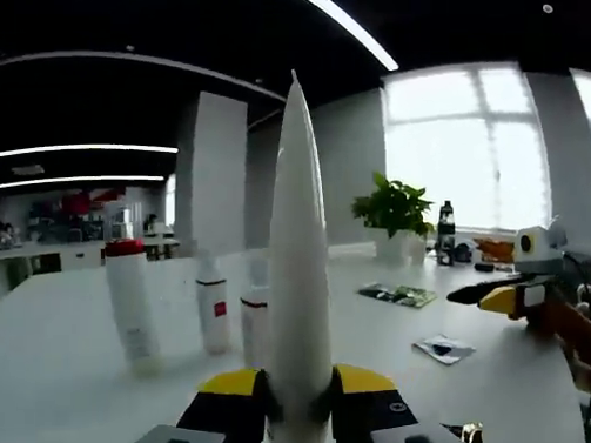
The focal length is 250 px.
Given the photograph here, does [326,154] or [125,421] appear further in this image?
[326,154]

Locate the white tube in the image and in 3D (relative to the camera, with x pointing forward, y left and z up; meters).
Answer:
(297, 286), at (0.082, -0.001, -0.022)

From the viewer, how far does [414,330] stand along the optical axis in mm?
287

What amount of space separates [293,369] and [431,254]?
1.24 m

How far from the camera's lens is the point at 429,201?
96.9 cm

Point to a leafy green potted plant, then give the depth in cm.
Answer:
(397, 210), 96.7 cm

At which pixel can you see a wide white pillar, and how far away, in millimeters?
[212, 175], 2765 millimeters

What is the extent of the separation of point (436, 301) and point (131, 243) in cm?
48.5

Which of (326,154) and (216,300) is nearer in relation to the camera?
(216,300)

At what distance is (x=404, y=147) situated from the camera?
2.35 meters

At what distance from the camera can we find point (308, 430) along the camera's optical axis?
0.07m

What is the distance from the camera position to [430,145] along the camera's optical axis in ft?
7.08

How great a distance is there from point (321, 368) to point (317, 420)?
0.03 m

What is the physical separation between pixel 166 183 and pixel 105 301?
5.20 m

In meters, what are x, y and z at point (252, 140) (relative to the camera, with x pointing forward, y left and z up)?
(4.082, 0.731, 1.402)

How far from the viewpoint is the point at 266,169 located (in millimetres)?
3773

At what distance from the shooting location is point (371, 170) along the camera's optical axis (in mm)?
2582

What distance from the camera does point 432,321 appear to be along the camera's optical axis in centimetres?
31.1

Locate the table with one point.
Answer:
(56,393)

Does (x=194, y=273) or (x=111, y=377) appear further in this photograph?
(x=194, y=273)

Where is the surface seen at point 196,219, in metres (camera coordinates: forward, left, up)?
(2.630, 1.094, 0.046)
